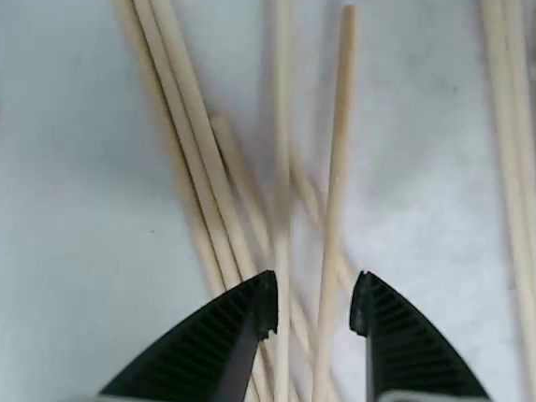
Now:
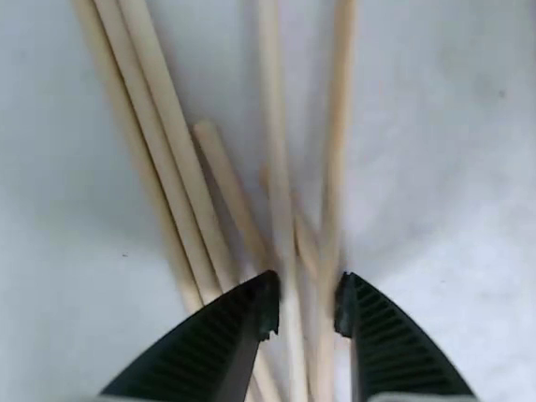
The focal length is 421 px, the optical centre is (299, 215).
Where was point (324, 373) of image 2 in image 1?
[318, 333]
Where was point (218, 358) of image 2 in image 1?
on the gripper
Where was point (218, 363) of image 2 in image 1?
on the gripper
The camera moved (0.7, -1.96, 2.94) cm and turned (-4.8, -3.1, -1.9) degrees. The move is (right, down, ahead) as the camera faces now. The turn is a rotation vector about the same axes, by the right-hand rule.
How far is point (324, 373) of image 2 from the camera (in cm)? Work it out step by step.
In image 1: (318, 333)
Lens distortion: small
Corrected for the turn = (318, 333) rotated by (4.8, 3.1, 1.9) degrees = (337, 297)
Parallax in y = 297 − 373 = -76 px
Pixels from centre = 297 − 215 = 82 px
Depth = (focal length × move down − pixels from centre × move ahead) / parallax = (421 × (-1.96) − 82 × 2.94) / (-76) = (-825.16 − 241.08) / (-76) = -1066.24 / (-76) = 14.0 cm
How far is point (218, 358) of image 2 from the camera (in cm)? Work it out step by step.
In image 1: it moves with the camera, so can't triangulate
Depth by eye ≈ 9.3 cm
